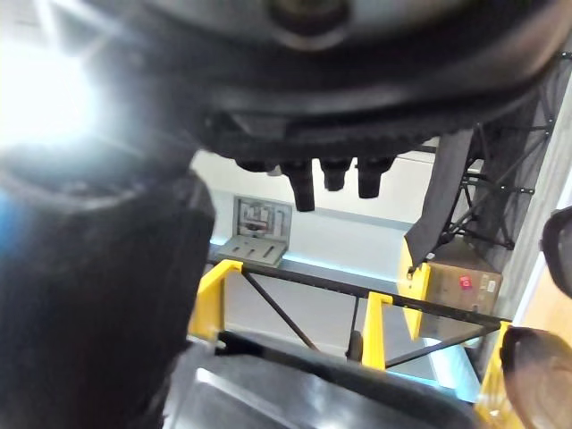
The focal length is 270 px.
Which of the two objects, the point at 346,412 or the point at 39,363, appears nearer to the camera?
the point at 39,363

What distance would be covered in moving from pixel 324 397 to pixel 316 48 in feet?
0.317

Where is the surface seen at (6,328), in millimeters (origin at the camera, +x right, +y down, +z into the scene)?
(-40, 15, 37)

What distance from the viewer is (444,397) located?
0.087 metres

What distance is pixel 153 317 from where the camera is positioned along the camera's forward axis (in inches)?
1.95

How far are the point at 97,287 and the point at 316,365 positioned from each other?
0.080 m

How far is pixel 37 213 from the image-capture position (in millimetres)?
36

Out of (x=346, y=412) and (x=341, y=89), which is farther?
(x=346, y=412)

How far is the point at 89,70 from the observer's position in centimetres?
3.7

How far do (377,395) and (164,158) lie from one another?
9.0 cm

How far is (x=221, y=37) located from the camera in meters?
0.036

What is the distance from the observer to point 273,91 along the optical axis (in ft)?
0.135

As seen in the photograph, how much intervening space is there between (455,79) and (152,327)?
2.56 inches

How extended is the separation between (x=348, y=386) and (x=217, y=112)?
0.091 metres

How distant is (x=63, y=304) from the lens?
0.130 feet

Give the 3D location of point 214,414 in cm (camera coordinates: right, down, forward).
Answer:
(-3.3, 8.2, 11.5)

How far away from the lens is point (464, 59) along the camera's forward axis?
3.8 cm

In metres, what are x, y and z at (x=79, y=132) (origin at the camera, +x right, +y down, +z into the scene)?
(-0.031, -0.013, 0.039)

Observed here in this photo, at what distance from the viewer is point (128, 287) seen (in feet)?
0.149

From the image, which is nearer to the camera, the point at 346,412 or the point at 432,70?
the point at 432,70
